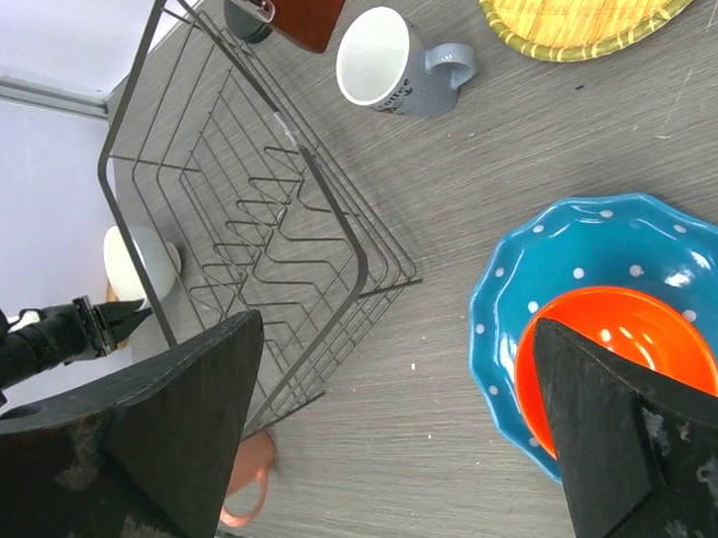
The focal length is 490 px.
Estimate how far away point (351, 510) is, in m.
0.492
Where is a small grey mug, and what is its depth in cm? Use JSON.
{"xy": [399, 77], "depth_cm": 33.1}
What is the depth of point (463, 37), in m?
0.403
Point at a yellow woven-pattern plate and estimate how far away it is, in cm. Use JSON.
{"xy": [559, 28], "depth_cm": 33.7}
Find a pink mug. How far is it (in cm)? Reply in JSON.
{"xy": [256, 450], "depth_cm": 55.0}
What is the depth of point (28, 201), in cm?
80.4
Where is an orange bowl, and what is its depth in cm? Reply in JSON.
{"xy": [619, 317], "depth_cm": 28.5}
